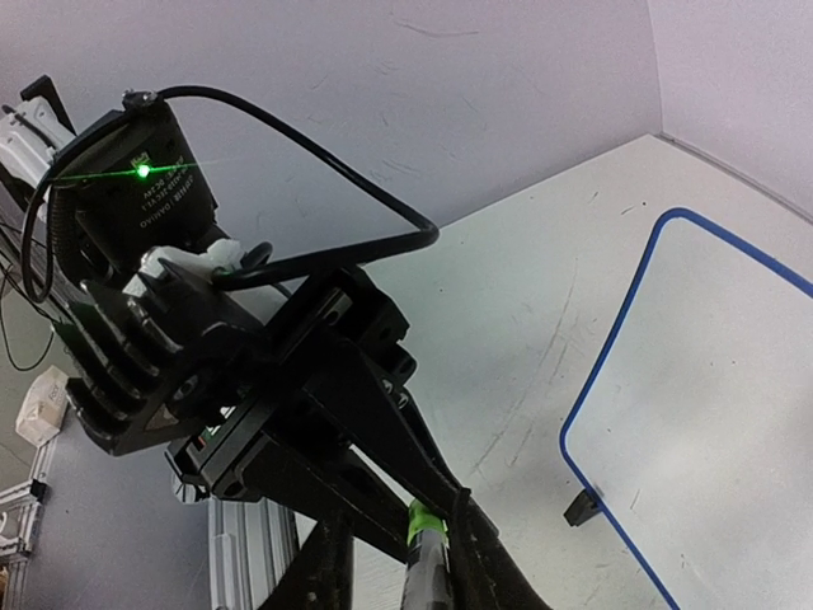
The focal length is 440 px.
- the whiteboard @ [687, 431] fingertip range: 21.4 cm.
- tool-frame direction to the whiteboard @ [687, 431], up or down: Down.
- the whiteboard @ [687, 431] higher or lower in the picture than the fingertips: Higher.
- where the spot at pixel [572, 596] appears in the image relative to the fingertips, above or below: Below.
